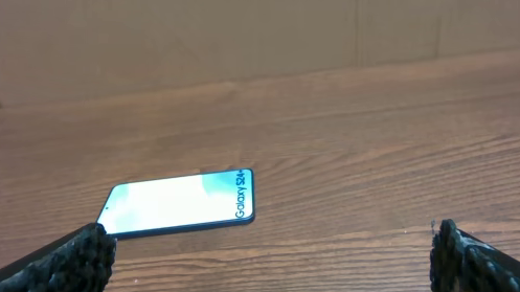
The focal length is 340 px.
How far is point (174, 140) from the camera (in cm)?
46.7
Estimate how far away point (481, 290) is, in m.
0.07
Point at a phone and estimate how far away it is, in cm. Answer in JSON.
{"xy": [199, 201], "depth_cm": 34.4}
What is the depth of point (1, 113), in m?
0.62
